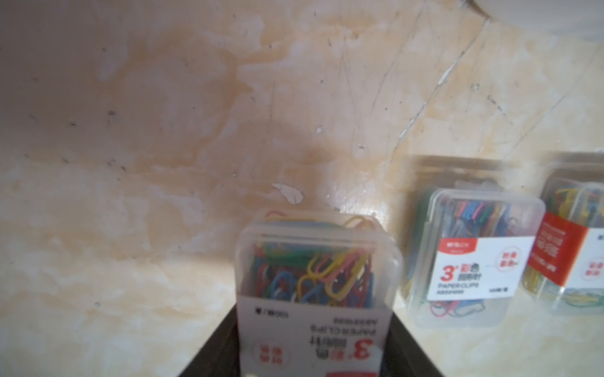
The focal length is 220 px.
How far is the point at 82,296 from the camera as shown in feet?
0.420

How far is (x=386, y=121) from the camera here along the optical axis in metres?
0.107

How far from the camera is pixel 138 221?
0.116 meters

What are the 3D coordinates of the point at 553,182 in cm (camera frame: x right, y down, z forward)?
(14.1, -0.3, 12.2)

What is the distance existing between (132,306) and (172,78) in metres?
0.119

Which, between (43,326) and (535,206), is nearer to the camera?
(535,206)

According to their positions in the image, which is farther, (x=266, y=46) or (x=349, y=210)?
(x=349, y=210)

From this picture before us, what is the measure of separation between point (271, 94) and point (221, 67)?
2.3 centimetres

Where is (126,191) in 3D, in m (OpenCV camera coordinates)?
(-0.085, 0.001, 0.111)

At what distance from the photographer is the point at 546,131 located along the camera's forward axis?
0.371 feet

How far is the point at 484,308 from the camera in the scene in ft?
0.381

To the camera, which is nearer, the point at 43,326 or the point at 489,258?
the point at 489,258

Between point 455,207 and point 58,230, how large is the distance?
0.193 meters

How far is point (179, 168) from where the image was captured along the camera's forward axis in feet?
0.358

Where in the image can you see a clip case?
[318, 264]

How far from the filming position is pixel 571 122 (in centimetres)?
11.3

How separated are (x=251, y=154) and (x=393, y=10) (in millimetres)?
85

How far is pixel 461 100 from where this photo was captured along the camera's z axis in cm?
10.6
